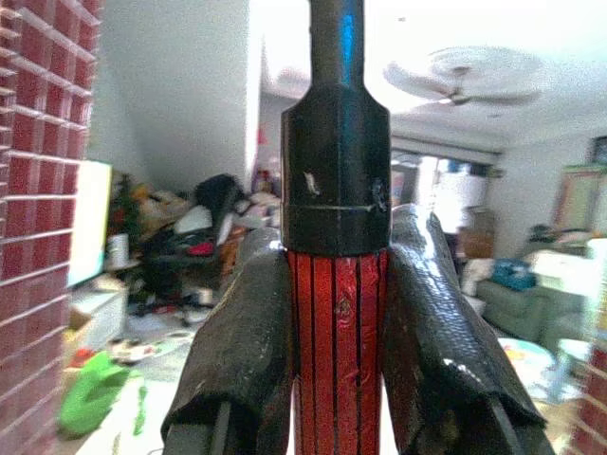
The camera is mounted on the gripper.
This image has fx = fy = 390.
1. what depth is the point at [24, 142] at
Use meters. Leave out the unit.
0.418
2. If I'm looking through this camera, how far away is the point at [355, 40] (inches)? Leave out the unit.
2.7
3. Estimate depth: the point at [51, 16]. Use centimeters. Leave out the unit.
43.2
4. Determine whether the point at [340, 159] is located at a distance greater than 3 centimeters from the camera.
yep
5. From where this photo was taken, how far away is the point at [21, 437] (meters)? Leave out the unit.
0.511
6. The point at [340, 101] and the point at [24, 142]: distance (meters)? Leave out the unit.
0.473
